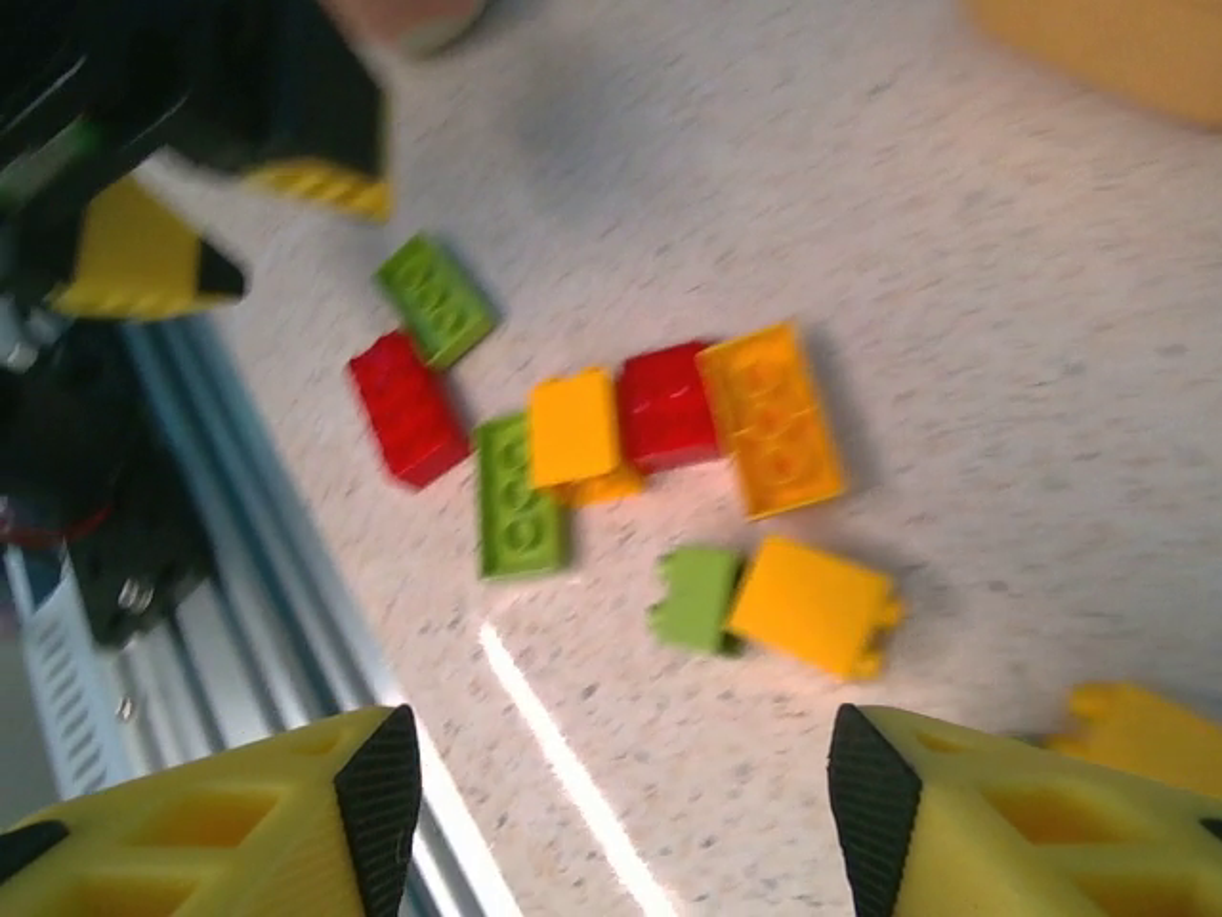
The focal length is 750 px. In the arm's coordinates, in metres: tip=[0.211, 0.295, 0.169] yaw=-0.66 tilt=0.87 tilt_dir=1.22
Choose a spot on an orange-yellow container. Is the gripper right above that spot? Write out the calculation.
Orange-yellow container: pixel (1152, 52)
Where the gripper would land: (798, 740)
Error right in the image ≈ 0.125 m
Error up in the image ≈ 0.189 m
Image right, in the arm's axes = (cos(yaw), sin(yaw)) = (cos(-0.66), sin(-0.66)) = (0.790, -0.613)
Image up, in the arm's axes = (-sin(yaw), cos(yaw)) = (0.613, 0.790)
Move = error right × image right + error up × image up = 0.125 × (0.790, -0.613) + 0.189 × (0.613, 0.790) = (0.215, 0.073) m
Goal = tip + move = (0.211, 0.295) + (0.215, 0.073) = (0.426, 0.368) m
Distance to move = √(0.215² + 0.073²) = 0.227 m
Lined up (within 0.02 m)? 0.227 ≥ 0.02, so no
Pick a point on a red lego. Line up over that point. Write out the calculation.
Red lego: pixel (417, 430)
Where the gripper would land: (798, 740)
Error right in the image ≈ -0.138 m
Error up in the image ≈ 0.119 m
Image right, in the arm's axes = (cos(yaw), sin(yaw)) = (cos(-0.66), sin(-0.66)) = (0.790, -0.613)
Image up, in the arm's axes = (-sin(yaw), cos(yaw)) = (0.613, 0.790)
Move = error right × image right + error up × image up = -0.138 × (0.790, -0.613) + 0.119 × (0.613, 0.790) = (-0.036, 0.179) m
Goal = tip + move = (0.211, 0.295) + (-0.036, 0.179) = (0.175, 0.474) m
Distance to move = √((-0.036)² + 0.179²) = 0.183 m
Lined up to begin with (within 0.02 m)? 0.183 ≥ 0.02, so no
